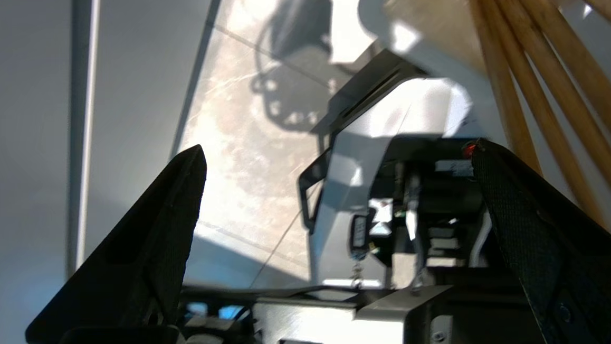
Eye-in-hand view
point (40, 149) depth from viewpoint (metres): 0.337
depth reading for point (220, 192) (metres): 1.038
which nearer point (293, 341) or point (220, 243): point (293, 341)
